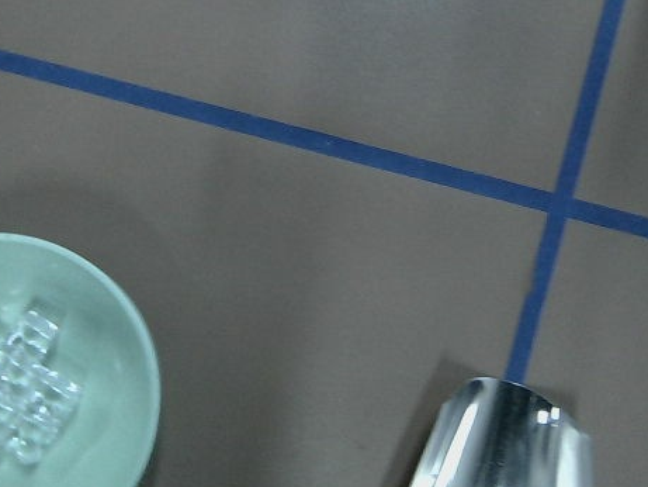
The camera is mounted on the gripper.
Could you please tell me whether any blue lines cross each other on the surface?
Yes, two blue lines cross each other on the surface.
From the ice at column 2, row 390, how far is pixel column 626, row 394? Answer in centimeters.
about 30 centimetres
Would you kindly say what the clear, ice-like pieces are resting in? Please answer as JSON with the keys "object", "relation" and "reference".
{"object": "clear, ice-like pieces", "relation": "in", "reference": "pale green dish"}
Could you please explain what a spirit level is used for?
A spirit level is used to check whether a surface is perfectly horizontal or vertical.
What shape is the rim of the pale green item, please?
Round and curved
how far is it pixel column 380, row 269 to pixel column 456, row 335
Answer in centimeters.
about 5 centimetres
